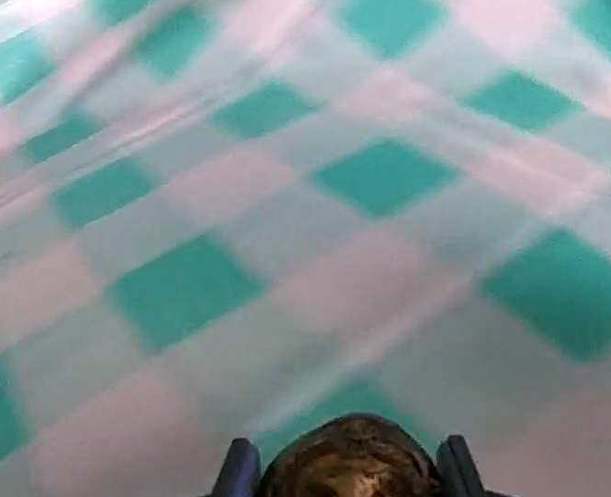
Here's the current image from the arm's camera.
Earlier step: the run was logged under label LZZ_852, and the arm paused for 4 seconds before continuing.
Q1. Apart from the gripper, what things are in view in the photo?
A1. A checked cloth and a rounded, glossy brown object

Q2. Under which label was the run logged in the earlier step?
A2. LZZ_852

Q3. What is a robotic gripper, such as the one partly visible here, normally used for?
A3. It is normally used for grasping and holding objects so that they can be moved.

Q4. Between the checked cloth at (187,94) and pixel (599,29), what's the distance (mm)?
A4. 288 mm

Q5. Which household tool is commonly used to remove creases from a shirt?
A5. A clothes iron

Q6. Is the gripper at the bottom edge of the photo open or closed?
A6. Open, with its jaws apart

